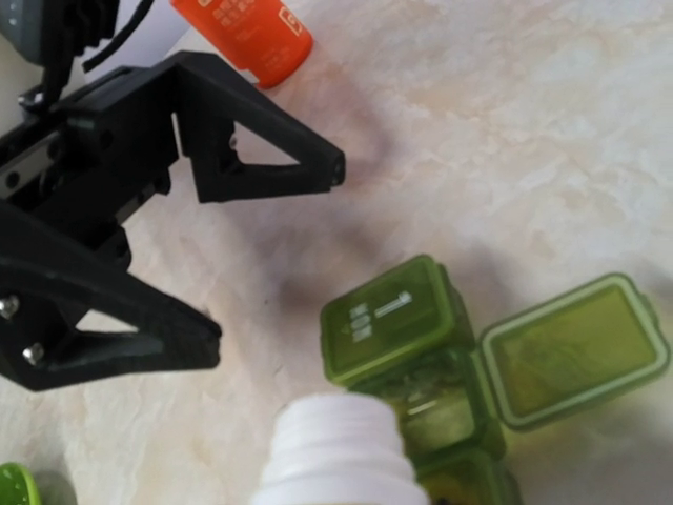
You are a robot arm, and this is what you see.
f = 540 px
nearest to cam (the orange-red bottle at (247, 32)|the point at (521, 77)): point at (521, 77)
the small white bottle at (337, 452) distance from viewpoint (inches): 3.4
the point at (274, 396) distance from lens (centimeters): 19.4
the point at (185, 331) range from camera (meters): 0.135
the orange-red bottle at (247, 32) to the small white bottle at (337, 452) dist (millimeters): 293
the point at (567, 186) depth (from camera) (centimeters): 16.0
